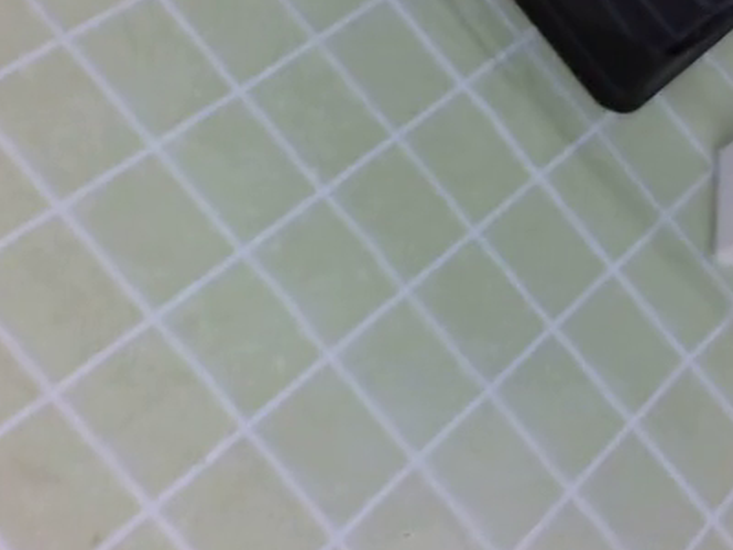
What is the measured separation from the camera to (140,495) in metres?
0.364

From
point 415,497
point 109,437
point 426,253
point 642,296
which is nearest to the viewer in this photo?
point 109,437

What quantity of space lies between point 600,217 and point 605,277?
0.086ft

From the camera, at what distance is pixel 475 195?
438mm

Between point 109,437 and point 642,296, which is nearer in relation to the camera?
point 109,437

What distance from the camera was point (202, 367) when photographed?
1.253ft

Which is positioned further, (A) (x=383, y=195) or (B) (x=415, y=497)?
(A) (x=383, y=195)

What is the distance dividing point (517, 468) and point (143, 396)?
138 millimetres

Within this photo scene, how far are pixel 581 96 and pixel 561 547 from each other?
7.41 inches

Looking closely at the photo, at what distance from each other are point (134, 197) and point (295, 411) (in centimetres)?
9.3

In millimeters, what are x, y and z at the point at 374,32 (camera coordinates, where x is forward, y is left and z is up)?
(444, -3, 98)

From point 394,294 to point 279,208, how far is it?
5.3 centimetres

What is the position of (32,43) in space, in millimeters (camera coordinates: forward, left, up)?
(393, 116, 81)

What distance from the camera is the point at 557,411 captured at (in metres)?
0.424

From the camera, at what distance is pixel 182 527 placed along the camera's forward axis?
1.198ft

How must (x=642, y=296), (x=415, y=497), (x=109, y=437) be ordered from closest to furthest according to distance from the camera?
(x=109, y=437) → (x=415, y=497) → (x=642, y=296)

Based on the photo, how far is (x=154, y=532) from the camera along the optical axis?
362 millimetres

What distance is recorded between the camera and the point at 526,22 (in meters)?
0.472

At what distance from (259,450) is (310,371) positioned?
1.30 inches

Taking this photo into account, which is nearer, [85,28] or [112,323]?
[112,323]

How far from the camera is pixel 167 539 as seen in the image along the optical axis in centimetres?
36.2

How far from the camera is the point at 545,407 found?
0.423m

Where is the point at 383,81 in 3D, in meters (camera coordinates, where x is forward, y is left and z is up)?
(0.439, -0.007, 0.077)
